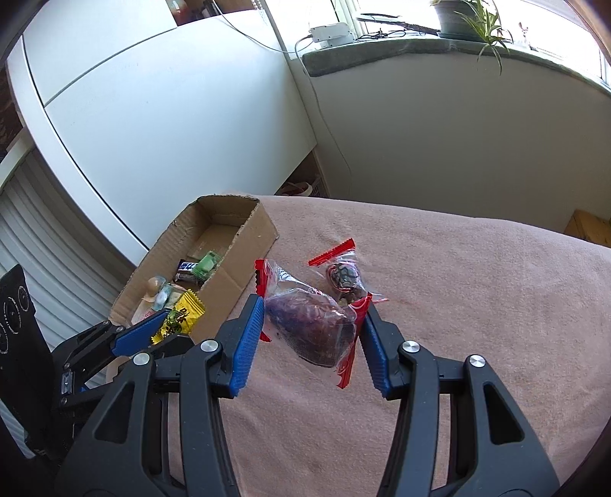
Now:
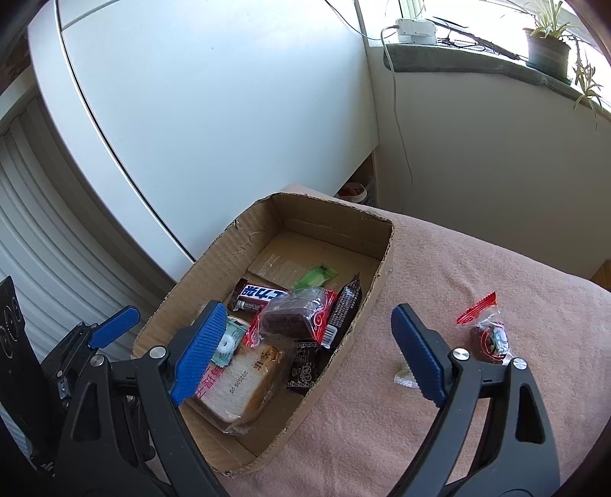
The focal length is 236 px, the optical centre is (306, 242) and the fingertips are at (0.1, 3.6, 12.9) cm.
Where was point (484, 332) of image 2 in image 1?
[329, 269]
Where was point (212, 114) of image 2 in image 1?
[154, 149]
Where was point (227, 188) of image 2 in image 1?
[172, 200]
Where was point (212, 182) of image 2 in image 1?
[161, 196]
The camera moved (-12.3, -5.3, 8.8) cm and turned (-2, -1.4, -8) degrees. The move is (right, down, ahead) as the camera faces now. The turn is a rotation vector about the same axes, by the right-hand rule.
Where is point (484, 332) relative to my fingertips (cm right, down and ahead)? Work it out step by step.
In image 1: (329, 269)
Lens distortion: too large to triangulate
Depth: about 14.4 cm
Right of the camera: about 14.9 cm
Down from the camera: about 7.5 cm
From the fingertips = (right, down, depth) - fingertips = (14.9, 7.5, 14.4) - (0.1, 3.6, 12.9) = (14.8, 3.9, 1.5) cm
Between the fingers? no
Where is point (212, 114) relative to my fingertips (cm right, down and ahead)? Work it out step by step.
In image 1: (154, 149)
Lens distortion: too large to triangulate
Depth: about 25.7 cm
Right of the camera: about -12.1 cm
Down from the camera: about -16.5 cm
From the fingertips = (right, down, depth) - fingertips = (-12.1, -16.5, 25.7) - (0.1, 3.6, 12.9) = (-12.2, -20.1, 12.8) cm
Between the fingers? no
